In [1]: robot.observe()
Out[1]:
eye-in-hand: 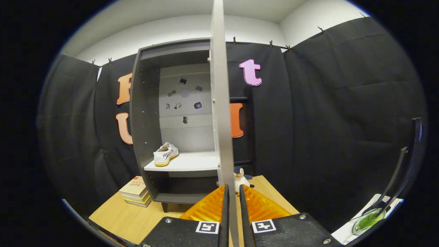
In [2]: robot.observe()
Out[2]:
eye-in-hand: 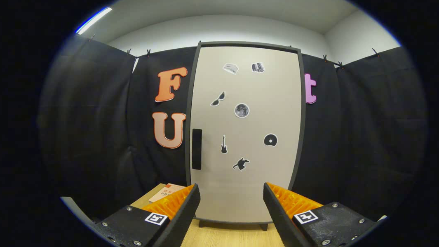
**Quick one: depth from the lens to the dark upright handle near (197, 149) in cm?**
About 40.0 centimetres.

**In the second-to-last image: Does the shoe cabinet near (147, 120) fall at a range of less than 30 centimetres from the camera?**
No.

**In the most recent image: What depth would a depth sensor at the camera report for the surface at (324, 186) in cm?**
About 77.0 centimetres.

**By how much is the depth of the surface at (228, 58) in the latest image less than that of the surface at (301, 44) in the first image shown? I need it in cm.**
38.4 centimetres.

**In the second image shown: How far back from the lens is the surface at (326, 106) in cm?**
About 81.4 centimetres.

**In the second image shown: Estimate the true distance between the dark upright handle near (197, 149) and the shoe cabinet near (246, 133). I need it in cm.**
About 15.8 centimetres.

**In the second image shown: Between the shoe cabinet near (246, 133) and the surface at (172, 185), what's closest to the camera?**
The shoe cabinet near (246, 133).

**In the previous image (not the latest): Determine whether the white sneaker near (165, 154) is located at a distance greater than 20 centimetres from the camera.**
Yes.

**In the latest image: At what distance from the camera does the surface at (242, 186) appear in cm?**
About 38.9 centimetres.

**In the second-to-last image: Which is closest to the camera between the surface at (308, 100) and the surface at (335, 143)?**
The surface at (335, 143).

